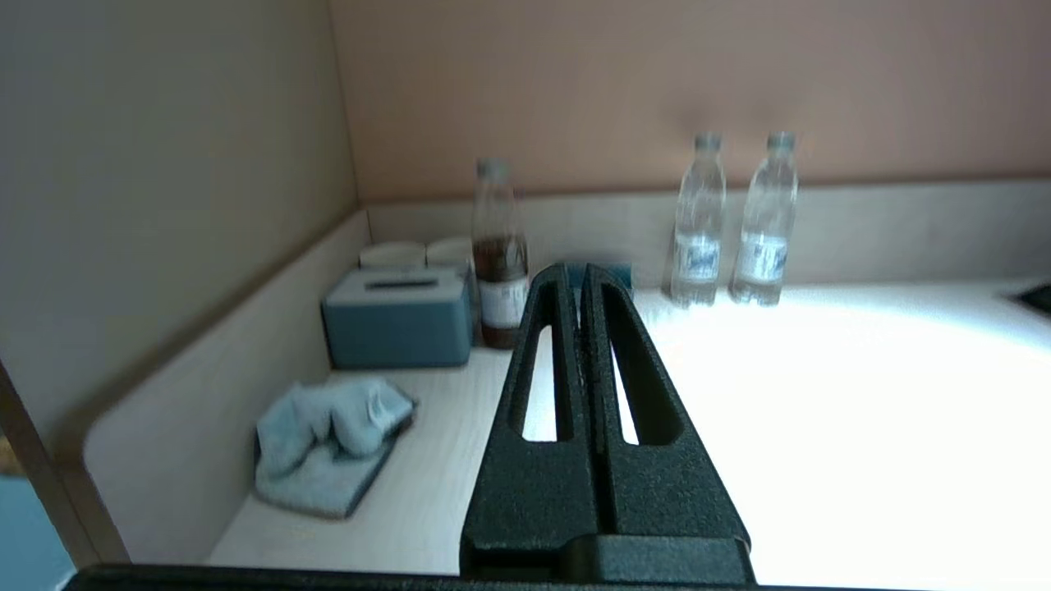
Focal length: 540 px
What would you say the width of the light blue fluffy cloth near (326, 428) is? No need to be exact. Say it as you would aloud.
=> eleven centimetres
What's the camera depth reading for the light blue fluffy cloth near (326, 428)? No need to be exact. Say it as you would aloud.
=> forty-six centimetres
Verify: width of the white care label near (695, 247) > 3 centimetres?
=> yes
